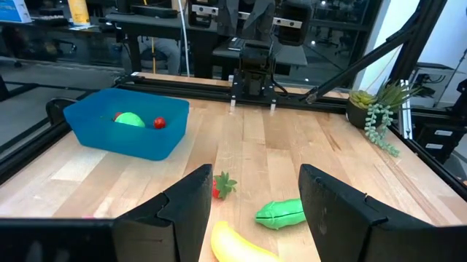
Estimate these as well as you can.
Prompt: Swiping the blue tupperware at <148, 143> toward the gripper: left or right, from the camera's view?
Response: right

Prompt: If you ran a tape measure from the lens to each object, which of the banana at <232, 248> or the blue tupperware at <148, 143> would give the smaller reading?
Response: the banana

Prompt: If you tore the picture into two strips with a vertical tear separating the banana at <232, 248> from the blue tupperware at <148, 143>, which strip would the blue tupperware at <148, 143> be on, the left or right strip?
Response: left

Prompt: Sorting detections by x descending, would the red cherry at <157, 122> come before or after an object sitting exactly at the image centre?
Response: after

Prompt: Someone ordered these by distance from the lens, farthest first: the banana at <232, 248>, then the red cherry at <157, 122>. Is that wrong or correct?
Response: wrong

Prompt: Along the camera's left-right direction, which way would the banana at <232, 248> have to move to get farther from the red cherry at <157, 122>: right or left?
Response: right

